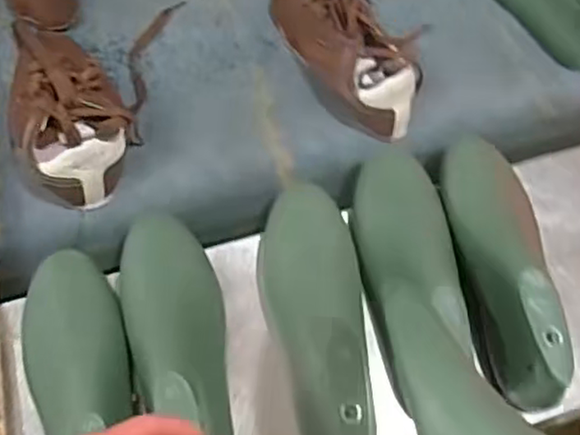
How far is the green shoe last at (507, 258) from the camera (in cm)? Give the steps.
Opposite edges: (464, 137), (545, 410)
Physical size ≈ 26.7 cm
Size in pixels = √((545 − 464)² + (410 − 137)²) = 285 px
Focal length ≈ 650 px
Depth = focal length × physical size ÷ size in pixels = 650 × 26.7 ÷ 285 = 60.9 cm
